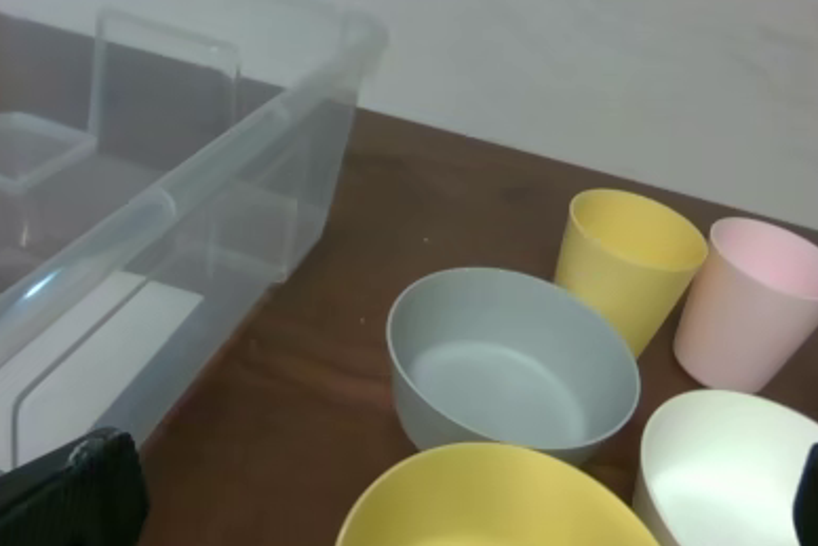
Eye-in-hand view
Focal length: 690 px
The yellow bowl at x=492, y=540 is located 19.6 centimetres from the end effector's fingertips.
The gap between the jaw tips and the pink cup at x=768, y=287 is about 29.3 centimetres.
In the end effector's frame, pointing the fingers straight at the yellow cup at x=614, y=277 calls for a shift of 7.6 centimetres to the right and 8.7 centimetres down.
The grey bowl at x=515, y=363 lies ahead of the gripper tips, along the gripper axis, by 23.9 centimetres.
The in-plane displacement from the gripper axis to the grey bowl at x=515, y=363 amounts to 2.8 centimetres to the right and 14.2 centimetres down.
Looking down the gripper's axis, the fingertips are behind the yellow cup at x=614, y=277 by 23.5 centimetres.
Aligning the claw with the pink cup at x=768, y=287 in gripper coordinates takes 15.4 centimetres to the right and 9.1 centimetres down.
